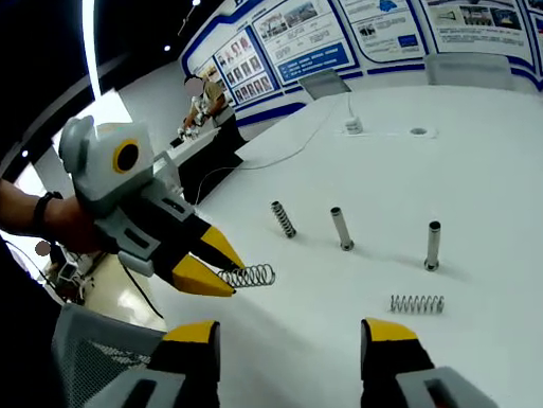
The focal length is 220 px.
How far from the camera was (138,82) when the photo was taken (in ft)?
11.16

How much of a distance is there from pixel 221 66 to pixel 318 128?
337.6 centimetres

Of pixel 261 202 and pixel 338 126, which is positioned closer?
pixel 261 202

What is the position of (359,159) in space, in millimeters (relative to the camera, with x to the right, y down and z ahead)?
(173, -90, 412)

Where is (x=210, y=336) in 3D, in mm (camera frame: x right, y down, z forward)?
(-29, 59, 85)

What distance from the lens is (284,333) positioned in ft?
0.66

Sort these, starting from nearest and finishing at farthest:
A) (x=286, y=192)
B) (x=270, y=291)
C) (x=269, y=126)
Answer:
1. (x=270, y=291)
2. (x=286, y=192)
3. (x=269, y=126)

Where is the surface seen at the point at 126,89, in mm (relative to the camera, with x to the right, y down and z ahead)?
(-2911, -2286, 3295)

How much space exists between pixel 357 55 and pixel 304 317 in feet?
7.87

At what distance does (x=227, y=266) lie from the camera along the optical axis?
17.7cm

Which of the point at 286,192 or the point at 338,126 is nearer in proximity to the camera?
the point at 286,192

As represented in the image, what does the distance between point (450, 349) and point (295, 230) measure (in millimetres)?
253

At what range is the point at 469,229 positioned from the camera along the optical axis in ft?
0.59

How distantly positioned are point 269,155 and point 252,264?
16.63 inches

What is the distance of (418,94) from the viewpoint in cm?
63.2

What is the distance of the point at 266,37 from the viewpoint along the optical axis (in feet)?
7.49

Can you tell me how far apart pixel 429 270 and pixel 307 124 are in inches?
27.69

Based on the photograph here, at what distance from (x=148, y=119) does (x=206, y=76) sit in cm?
139.8

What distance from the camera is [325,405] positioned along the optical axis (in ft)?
0.40

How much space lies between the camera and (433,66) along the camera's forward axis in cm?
64.2

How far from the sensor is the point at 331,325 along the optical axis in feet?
0.60

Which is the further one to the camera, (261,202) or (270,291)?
(261,202)

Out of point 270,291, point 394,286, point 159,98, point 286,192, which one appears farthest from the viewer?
point 159,98
